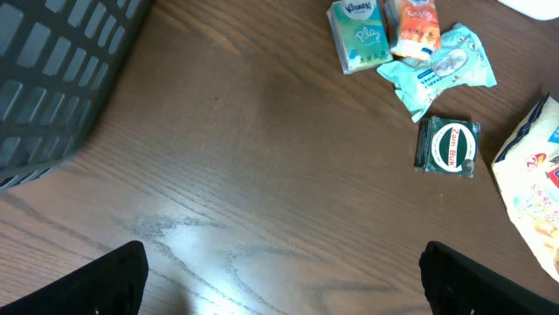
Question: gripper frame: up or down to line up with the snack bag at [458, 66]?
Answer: Go up.

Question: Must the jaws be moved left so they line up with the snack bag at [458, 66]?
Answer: no

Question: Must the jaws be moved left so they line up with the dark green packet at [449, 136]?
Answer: no

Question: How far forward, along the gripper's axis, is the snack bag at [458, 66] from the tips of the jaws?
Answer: Still 25 centimeters.

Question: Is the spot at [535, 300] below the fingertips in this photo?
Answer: Yes.

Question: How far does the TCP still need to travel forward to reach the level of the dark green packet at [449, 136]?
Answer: The dark green packet at [449, 136]: 23 centimeters.

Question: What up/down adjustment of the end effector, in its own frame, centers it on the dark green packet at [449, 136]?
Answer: It's 5 centimeters down in the gripper's frame.

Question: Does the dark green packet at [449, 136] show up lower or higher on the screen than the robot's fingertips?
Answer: In the shot, the dark green packet at [449, 136] appears higher than the robot's fingertips.

